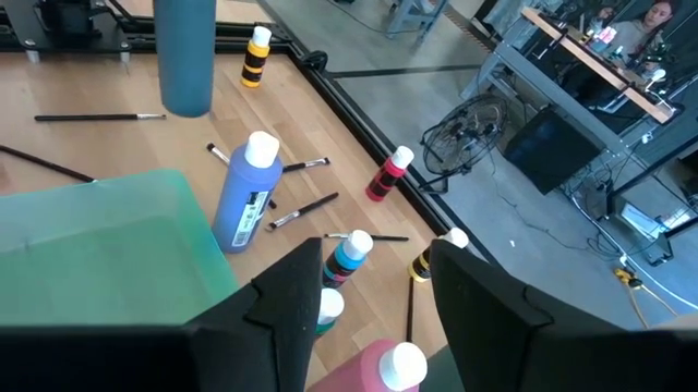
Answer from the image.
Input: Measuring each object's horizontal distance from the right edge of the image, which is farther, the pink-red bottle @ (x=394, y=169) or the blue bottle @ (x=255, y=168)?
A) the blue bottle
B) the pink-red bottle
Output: A)
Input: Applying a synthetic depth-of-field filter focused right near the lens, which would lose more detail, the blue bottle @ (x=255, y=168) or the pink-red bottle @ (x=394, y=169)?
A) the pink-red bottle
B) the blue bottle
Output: A)
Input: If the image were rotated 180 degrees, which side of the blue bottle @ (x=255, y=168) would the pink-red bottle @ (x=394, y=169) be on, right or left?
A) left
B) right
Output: A)
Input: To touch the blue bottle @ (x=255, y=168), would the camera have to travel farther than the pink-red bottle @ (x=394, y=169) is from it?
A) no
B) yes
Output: A)
